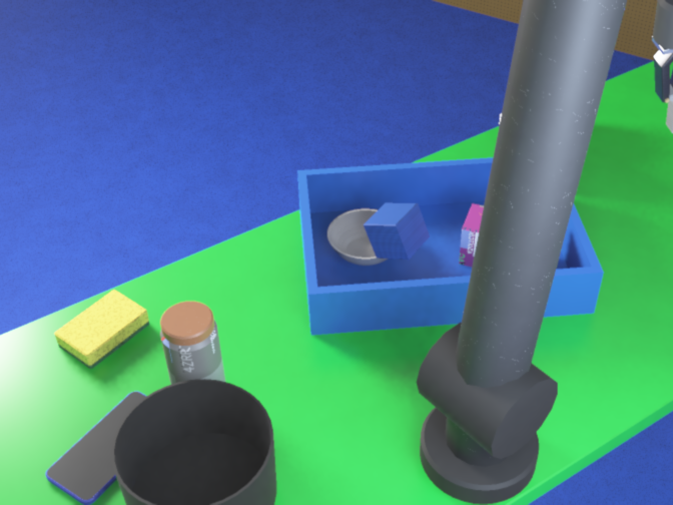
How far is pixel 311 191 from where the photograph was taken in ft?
4.549

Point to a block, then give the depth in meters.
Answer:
[397,230], 1.225 meters

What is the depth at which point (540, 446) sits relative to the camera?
1091 mm

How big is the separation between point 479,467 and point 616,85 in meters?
0.901

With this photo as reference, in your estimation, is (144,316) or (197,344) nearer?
(197,344)

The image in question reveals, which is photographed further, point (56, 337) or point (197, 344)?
point (56, 337)

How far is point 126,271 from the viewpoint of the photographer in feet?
8.555

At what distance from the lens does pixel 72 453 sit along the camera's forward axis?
1.089 m

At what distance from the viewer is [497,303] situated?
881 millimetres

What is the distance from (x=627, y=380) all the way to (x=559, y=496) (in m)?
0.961

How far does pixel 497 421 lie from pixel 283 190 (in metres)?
1.987

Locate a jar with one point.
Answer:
(191, 343)

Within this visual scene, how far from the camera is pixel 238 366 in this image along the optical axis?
46.97 inches

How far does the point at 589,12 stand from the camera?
0.697 meters

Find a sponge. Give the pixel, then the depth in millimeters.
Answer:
(102, 329), 1209 millimeters

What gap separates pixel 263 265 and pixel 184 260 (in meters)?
0.115

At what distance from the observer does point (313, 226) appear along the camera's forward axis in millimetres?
1389

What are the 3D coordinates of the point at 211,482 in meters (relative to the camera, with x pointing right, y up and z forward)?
(-0.141, -0.259, 1.060)

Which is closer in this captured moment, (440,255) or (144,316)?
(144,316)

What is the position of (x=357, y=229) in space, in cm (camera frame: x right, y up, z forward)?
(3.0, 3.3, 136.3)
